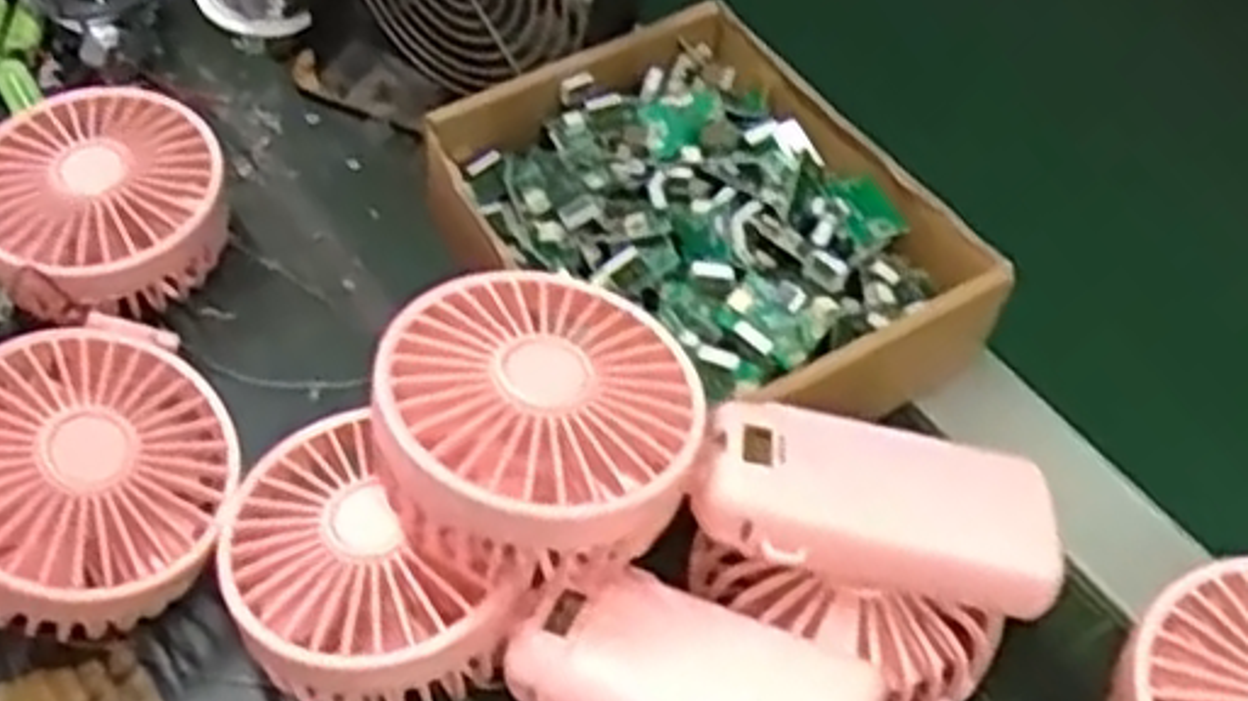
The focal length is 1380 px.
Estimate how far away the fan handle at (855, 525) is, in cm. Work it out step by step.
Edges: (695, 480), (1065, 559)
True size ≈ 10.2 cm
Apparent size = sqrt((1065 - 695)^2 + (559 - 480)^2) = 378 px
Depth = focal length * true size / apparent size = 1380 * 10.2 / 378 = 37.2 cm
